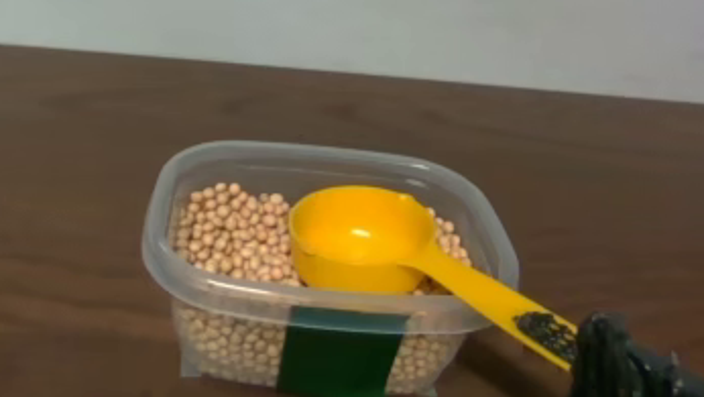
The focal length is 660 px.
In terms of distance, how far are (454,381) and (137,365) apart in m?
0.150

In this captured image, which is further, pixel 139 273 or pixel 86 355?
pixel 139 273

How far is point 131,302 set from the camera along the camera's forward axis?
32.8 cm

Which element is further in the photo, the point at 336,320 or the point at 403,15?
the point at 403,15

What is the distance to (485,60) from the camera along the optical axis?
0.641 metres

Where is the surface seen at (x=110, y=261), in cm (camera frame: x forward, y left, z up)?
(34.9, 13.3, -3.5)

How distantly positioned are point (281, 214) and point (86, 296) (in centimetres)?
10.9

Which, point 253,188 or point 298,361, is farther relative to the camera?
point 253,188

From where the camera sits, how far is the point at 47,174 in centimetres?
40.6

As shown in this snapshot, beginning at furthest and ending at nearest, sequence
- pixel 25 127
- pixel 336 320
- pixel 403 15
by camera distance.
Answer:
pixel 403 15, pixel 25 127, pixel 336 320

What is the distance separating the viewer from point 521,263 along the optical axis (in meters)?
0.423

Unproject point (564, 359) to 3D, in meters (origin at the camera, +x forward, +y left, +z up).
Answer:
(0.236, -0.068, -0.053)

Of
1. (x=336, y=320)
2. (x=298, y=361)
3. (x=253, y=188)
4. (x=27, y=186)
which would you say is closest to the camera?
(x=336, y=320)

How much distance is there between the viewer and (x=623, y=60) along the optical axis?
2.172 feet

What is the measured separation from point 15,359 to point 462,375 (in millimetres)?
211

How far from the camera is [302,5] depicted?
0.583 meters

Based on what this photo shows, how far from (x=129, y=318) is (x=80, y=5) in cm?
35.1

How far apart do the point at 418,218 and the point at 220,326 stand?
0.338ft

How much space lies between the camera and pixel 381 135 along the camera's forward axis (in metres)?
0.530

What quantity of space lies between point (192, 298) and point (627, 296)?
271 mm

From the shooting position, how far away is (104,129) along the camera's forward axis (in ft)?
1.526

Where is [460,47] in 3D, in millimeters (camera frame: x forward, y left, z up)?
(631, -97, 139)

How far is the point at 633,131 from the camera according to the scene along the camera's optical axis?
2.029 feet
